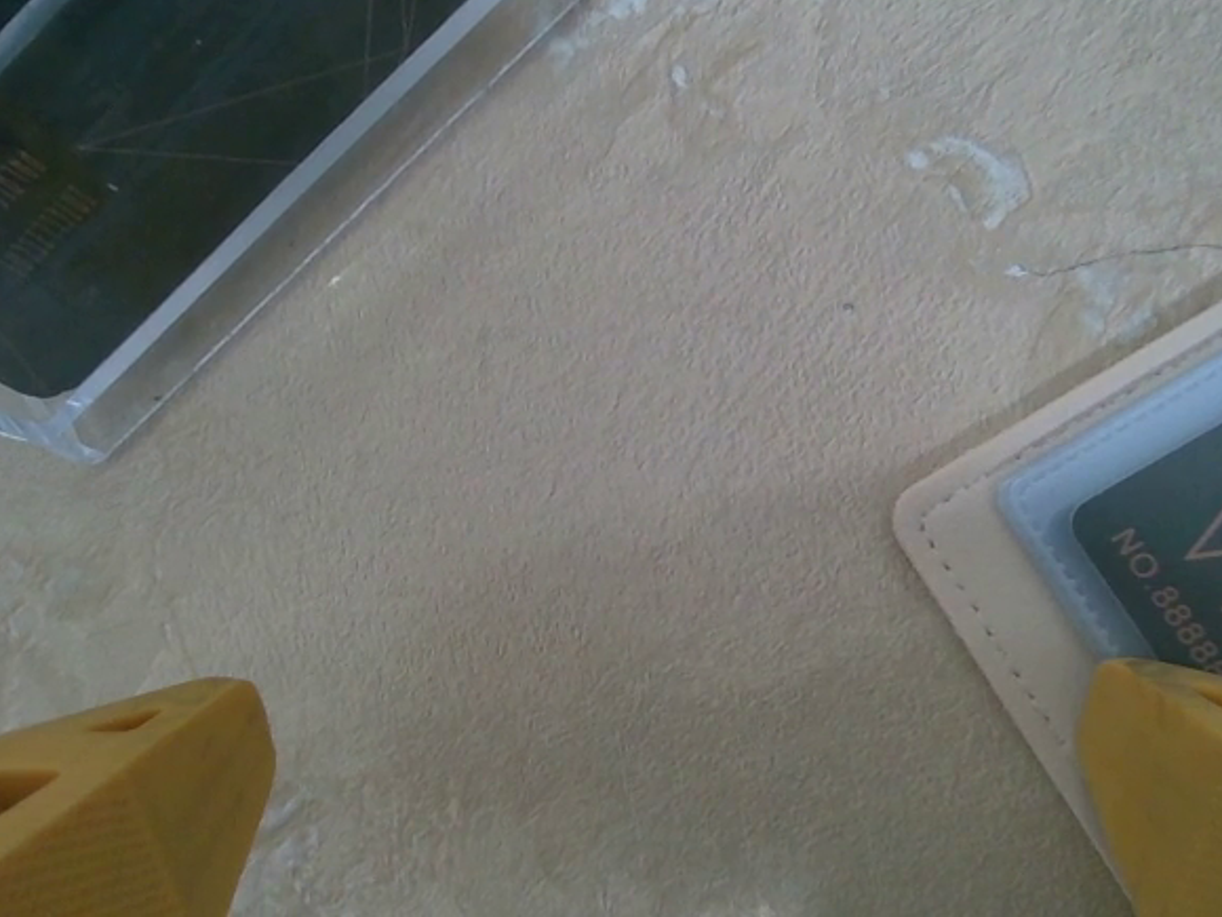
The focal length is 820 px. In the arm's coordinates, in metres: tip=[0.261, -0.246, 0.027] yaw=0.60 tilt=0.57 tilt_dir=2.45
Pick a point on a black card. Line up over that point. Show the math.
Black card: pixel (1218, 547)
Going straight down, the gripper lands at: (683, 679)
Gap right in the picture ≈ 0.061 m
Gap up in the picture ≈ 0.019 m
Picture right, in the arm's axes = (cos(yaw), sin(yaw)) = (cos(0.60), sin(0.60)) = (0.825, 0.565)
Picture up, in the arm's axes = (-sin(yaw), cos(yaw)) = (-0.565, 0.825)
Move = gap right * picture right + gap up * picture up = 0.061 * (0.825, 0.565) + 0.019 * (-0.565, 0.825) = (0.040, 0.050) m
Target = tip + move = (0.261, -0.246) + (0.040, 0.050) = (0.301, -0.196) m
Length of the move = sqrt(0.040^2 + 0.050^2) = 0.064 m
Lined up before moving (within 0.02 m)? 0.064 >= 0.02, so no
